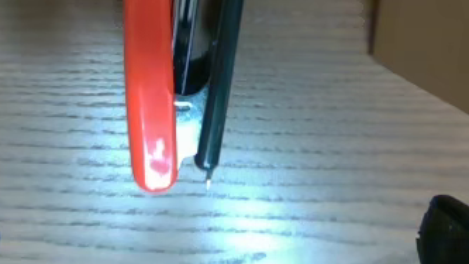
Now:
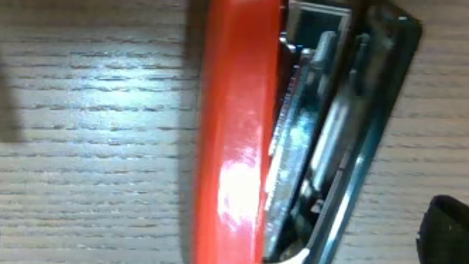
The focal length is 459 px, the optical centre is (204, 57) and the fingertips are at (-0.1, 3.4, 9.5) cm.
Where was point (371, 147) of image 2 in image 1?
[238, 0]
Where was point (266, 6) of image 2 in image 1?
out of view
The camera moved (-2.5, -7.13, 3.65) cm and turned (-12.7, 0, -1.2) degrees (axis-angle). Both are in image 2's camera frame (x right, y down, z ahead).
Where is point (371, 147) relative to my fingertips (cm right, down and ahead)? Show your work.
Same point in image 1: (238, 0)
Lens distortion: small
Without the rotation = (238, 0) rotated by (12.7, 0, 1.2) degrees = (242, -107)
Disparity in y = -107 − 147 = -254 px
Pixels from centre = -107 − 57 = -164 px
Depth = (focal length × move down − pixels from centre × move ahead) ÷ disparity = (459 × (-7.13) − (-164) × 3.65) ÷ (-254) = (-3272.67 − (-598.6)) ÷ (-254) = -2674.07 ÷ (-254) = 10.5 cm
Right of the camera = (x − centre x) × depth ÷ focal length = (371 − 204) × 10.5 ÷ 459 = 3.8 cm
Down from the camera = (y − centre y) × depth ÷ focal length = (147 − 57) × 10.5 ÷ 459 = 2.1 cm
From the fingertips = (right, down, depth) − fingertips = (3.8, 2.1, 10.5) − (-0.1, 3.4, 9.5) = (3.9, -1.3, 1.0) cm
Between the fingers? maybe
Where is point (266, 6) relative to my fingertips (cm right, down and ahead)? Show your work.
Same point in image 1: out of view, so can't triangulate
Depth ≈ 8.3 cm
Right of the camera = (x − centre x) × depth ÷ focal length = (266 − 204) × 8.3 ÷ 459 = 1.1 cm
Down from the camera = (y − centre y) × depth ÷ focal length = (6 − 57) × 8.3 ÷ 459 = -0.9 cm
From the fingertips = (right, down, depth) − fingertips = (1.1, -0.9, 8.3) − (-0.1, 3.4, 9.5) = (1.2, -4.3, -1.2) cm
Between the fingers? no
